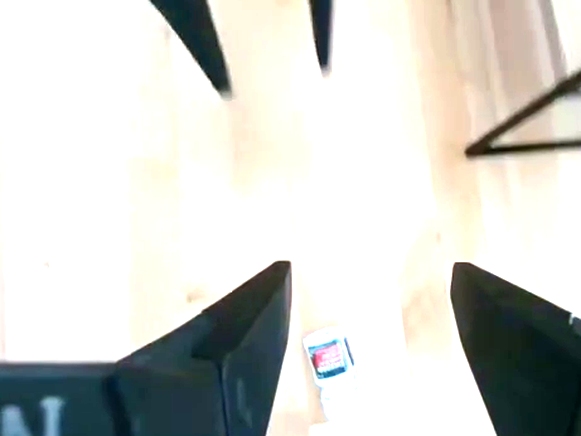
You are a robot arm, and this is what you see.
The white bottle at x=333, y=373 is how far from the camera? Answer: 0.308 metres or so.
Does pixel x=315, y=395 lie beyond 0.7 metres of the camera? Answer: No.
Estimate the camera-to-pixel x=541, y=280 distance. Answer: Pixel x=541, y=280 sits about 0.370 metres away.
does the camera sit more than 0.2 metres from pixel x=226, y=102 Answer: Yes.
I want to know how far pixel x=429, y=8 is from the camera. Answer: About 0.412 metres from the camera.
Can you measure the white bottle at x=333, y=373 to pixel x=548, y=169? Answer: Around 0.296 metres.
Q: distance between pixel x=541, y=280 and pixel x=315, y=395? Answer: ~0.239 metres
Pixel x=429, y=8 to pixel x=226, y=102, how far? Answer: ~0.235 metres
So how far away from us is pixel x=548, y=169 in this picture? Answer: About 0.390 metres.
